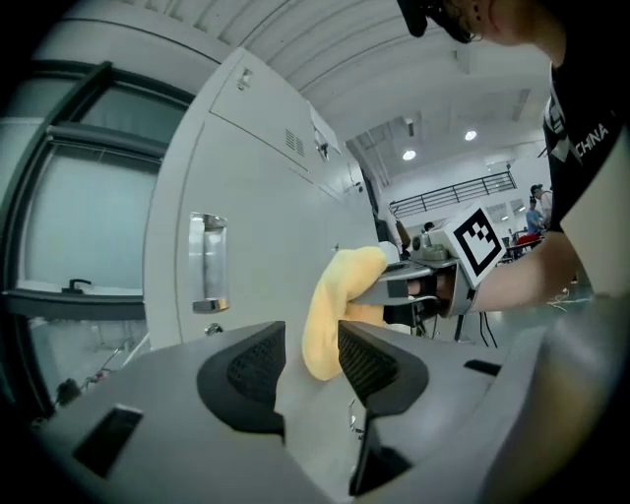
- What's the range from the camera to the surface at (238, 134)? Tell me briefly.
- The surface at (238, 134) lies at roughly 19.9 centimeters from the camera.
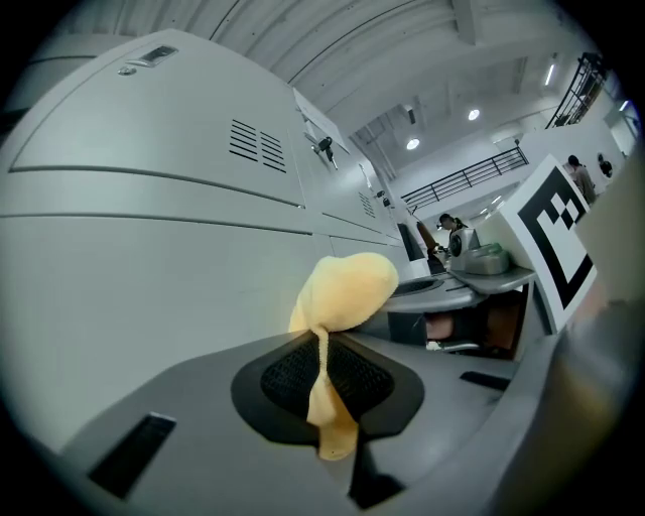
- What's the range from the camera to the surface at (301, 255)? Tell me briefly.
- The surface at (301, 255) lies at roughly 14.1 centimeters from the camera.
